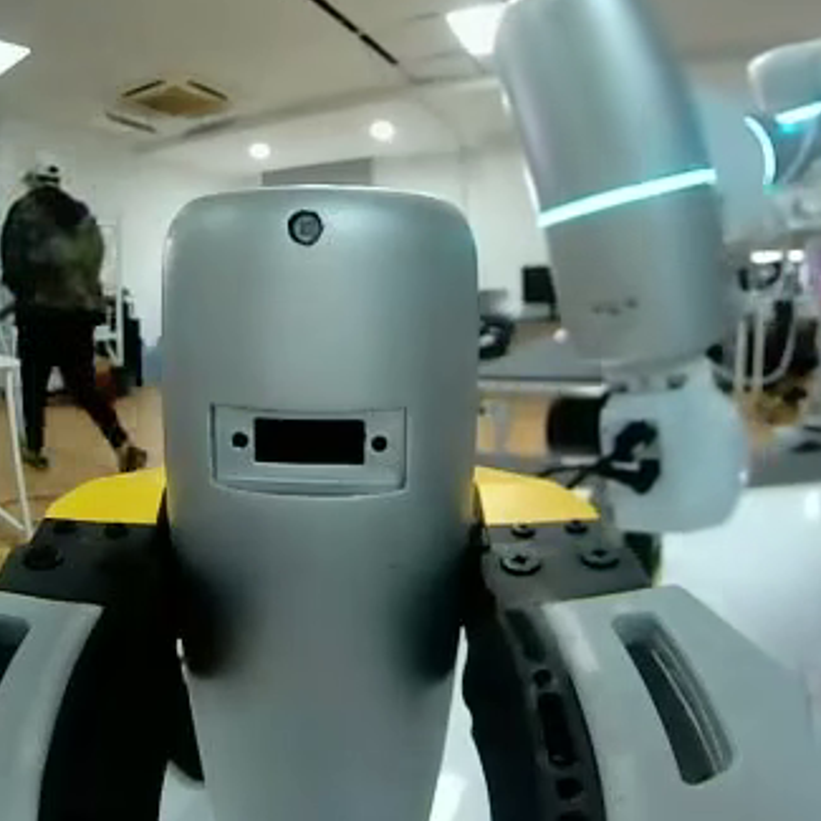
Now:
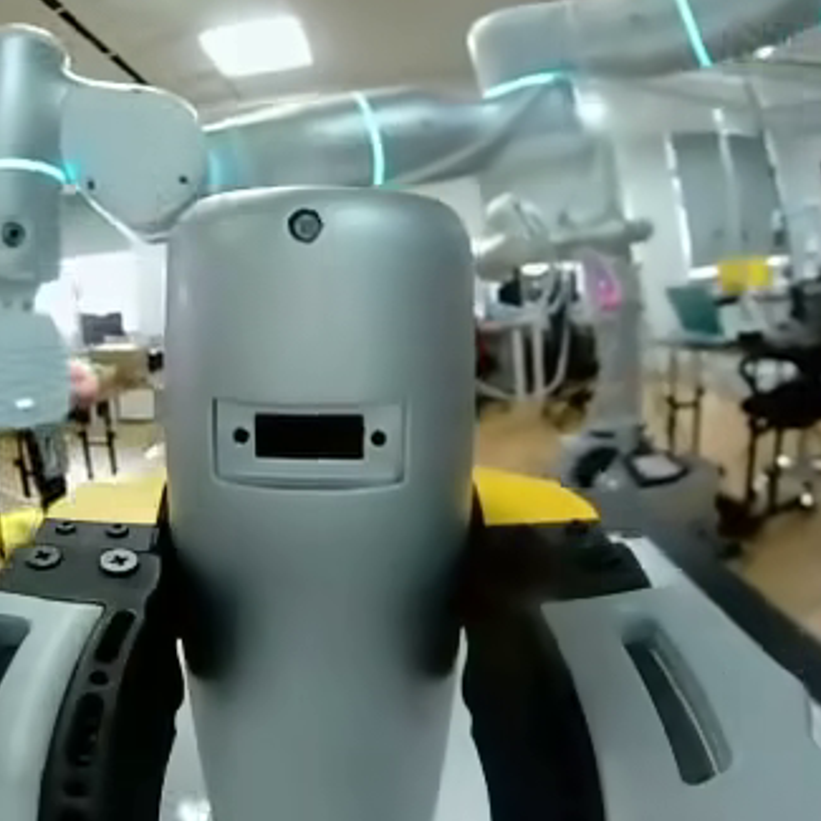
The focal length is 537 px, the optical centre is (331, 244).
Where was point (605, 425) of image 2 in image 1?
[816, 420]
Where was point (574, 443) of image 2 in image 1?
[787, 435]
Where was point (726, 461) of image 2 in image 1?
out of view
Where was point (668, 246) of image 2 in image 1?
out of view
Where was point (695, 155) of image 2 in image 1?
out of view
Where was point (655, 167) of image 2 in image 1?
out of view
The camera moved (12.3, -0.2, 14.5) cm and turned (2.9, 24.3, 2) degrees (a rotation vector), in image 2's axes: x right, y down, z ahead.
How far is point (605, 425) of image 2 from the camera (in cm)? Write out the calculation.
Same point in image 1: (816, 420)
Lens distortion: too large to triangulate
Depth by eye ~ 187.9 cm
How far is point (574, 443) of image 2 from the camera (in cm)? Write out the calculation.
Same point in image 1: (787, 435)
Lens distortion: too large to triangulate
Depth by eye ~ 201.3 cm
